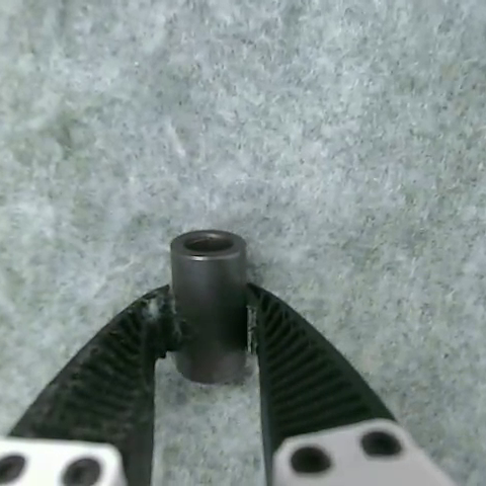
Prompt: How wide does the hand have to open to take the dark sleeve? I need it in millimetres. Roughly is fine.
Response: 18 millimetres.

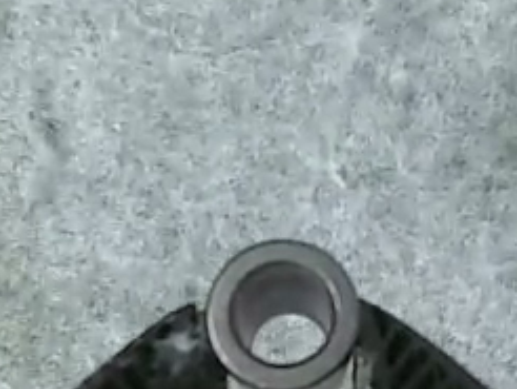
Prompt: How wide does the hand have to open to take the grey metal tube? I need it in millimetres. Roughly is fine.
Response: 20 millimetres.

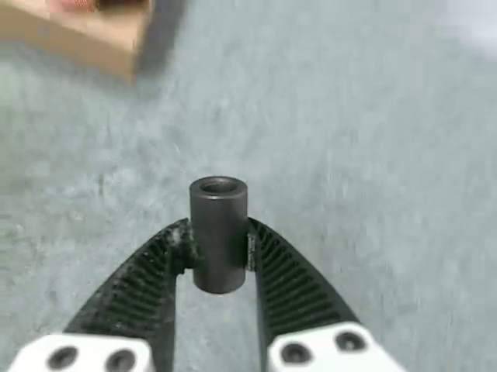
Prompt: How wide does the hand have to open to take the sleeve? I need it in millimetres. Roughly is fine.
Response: 17 millimetres.

